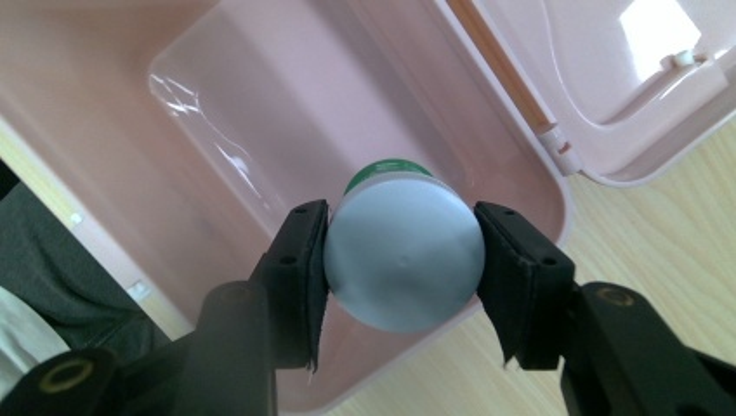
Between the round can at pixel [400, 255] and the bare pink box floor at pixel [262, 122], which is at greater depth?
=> The bare pink box floor.
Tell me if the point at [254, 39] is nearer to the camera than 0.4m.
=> Yes.
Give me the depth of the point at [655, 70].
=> Approximately 17.3cm.
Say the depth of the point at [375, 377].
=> Approximately 16.1cm.
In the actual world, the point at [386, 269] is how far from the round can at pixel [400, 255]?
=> Approximately 0.5cm.
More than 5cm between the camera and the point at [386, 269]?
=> Yes.
